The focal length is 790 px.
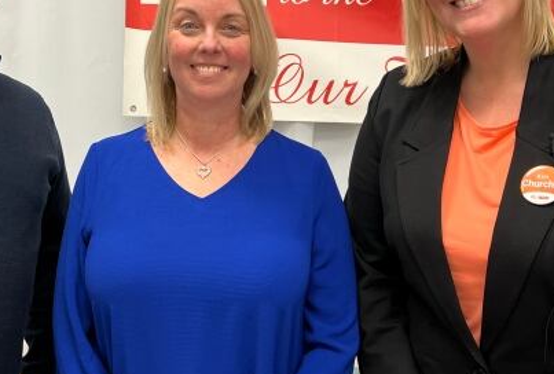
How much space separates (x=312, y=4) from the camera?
2574mm

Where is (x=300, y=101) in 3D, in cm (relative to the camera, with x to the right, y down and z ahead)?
(7, -28, 260)

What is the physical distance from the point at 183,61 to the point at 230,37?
0.10 m

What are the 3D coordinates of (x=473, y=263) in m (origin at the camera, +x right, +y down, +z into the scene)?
(0.31, 0.12, 1.32)

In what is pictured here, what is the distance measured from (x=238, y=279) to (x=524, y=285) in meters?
0.45

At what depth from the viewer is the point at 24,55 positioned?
2.67 m

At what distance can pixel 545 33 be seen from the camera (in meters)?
1.36

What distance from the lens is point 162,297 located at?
1339 mm

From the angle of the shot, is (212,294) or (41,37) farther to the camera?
(41,37)

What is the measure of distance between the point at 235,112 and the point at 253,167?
5.5 inches

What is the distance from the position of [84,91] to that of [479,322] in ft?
5.77

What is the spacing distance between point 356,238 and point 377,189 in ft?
0.35

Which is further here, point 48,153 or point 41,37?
point 41,37

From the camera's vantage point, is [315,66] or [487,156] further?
[315,66]

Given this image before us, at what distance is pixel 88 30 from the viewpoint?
8.75 ft

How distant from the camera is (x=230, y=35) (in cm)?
147

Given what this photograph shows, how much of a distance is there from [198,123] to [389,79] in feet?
1.25

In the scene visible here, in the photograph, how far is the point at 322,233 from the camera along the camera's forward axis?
57.1 inches

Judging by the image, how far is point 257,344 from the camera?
1366 millimetres

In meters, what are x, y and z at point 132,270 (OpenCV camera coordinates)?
(-0.25, 0.14, 1.35)

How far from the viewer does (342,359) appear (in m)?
1.42
